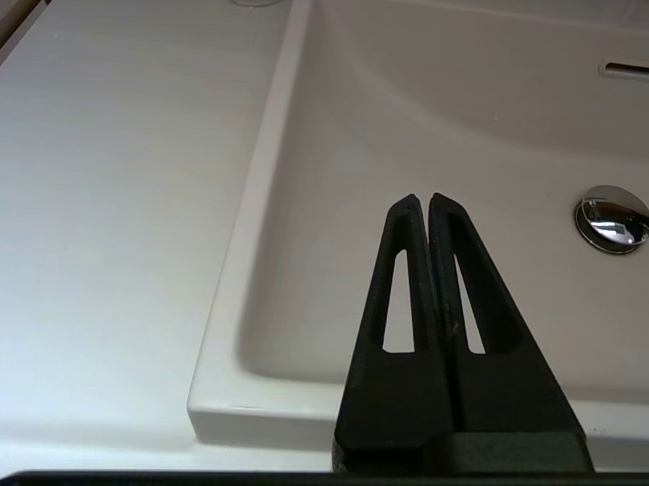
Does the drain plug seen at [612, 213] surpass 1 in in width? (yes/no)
yes
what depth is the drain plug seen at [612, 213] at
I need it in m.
0.400
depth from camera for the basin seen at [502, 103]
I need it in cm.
41.5
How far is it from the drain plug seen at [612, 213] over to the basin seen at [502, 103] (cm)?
13.4
